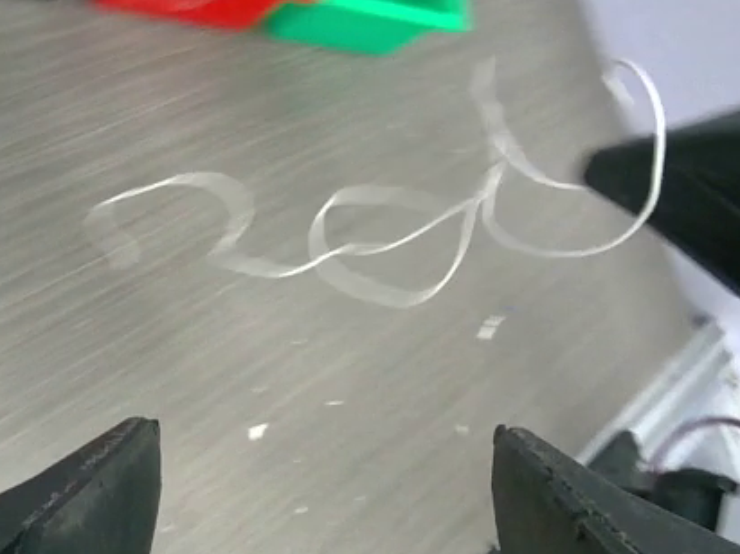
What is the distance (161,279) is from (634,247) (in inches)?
19.88

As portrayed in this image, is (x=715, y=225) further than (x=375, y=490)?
No

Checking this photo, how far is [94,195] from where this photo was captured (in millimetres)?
452

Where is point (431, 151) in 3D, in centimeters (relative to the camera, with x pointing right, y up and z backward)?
(4.7, 9.8, -62.9)

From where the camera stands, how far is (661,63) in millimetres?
788

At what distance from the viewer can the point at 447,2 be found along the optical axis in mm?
547

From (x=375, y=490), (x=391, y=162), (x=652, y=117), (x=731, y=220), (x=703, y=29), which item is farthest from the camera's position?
(x=652, y=117)

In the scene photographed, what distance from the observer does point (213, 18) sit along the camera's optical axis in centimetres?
50.2

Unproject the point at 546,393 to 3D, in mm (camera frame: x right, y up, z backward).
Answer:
(153, -102, -681)

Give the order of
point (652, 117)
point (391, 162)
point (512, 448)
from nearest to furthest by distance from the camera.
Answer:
point (512, 448) → point (391, 162) → point (652, 117)

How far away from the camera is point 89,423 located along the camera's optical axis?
43.1 cm

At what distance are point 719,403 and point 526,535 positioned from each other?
0.82m

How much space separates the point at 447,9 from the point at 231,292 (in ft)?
0.80

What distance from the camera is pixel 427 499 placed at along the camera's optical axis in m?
0.58

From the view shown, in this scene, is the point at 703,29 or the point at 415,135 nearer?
the point at 415,135

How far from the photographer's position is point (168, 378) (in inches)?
18.31

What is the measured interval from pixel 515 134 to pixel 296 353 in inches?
11.93

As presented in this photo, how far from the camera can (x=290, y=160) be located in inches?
21.37

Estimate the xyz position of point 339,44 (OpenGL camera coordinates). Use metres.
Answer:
(-0.023, 0.165, -0.569)

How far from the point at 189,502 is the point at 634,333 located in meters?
0.49

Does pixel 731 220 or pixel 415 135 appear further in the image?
pixel 415 135

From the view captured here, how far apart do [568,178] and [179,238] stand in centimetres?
39.9

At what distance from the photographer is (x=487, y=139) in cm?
67.1
